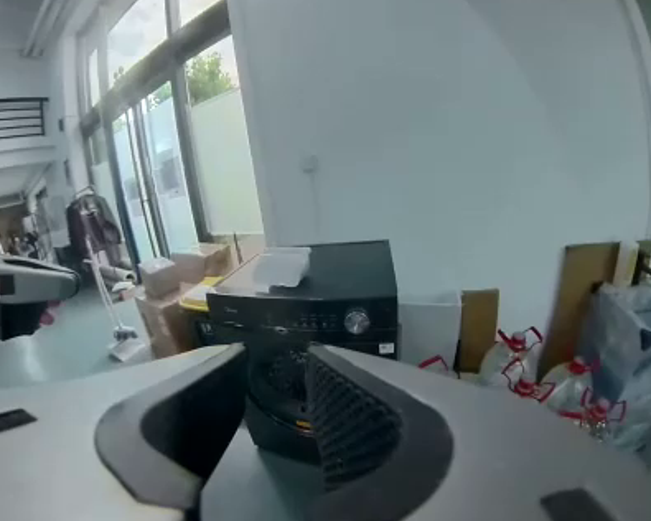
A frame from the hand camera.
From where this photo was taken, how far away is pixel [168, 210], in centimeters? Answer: 237.4 centimeters.
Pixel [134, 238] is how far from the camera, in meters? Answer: 2.782 meters.
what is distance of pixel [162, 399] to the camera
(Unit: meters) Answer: 0.068 meters.
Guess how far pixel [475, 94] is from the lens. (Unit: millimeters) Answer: 981 millimeters.
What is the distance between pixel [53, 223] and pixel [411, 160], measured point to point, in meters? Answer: 5.419 meters.
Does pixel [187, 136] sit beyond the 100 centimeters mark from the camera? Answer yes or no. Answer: Yes.
